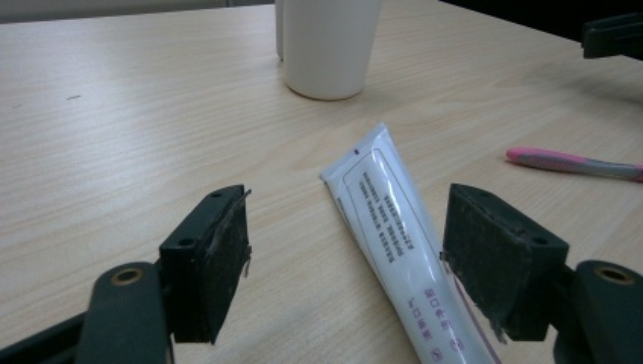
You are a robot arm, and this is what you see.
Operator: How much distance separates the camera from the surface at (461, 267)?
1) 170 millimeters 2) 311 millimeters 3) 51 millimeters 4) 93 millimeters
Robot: 4) 93 millimeters
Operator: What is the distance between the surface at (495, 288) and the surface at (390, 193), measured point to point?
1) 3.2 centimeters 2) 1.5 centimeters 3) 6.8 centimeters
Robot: 3) 6.8 centimeters
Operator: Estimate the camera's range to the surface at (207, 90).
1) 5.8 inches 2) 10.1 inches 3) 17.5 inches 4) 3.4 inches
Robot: 2) 10.1 inches
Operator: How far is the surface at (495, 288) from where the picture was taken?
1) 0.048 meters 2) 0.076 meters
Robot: 2) 0.076 meters
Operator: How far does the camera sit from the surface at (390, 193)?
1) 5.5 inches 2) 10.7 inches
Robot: 1) 5.5 inches
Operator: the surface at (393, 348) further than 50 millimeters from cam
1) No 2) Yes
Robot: 2) Yes
